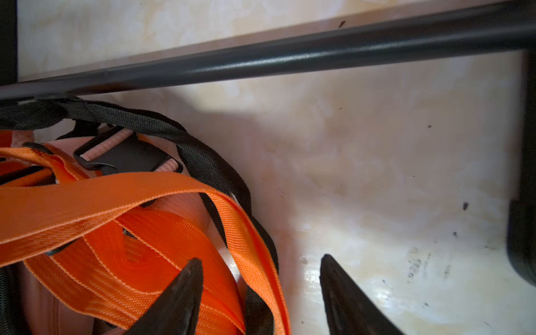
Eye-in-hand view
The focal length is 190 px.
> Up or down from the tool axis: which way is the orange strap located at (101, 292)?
Down.
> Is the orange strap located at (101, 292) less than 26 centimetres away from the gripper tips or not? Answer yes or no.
Yes.
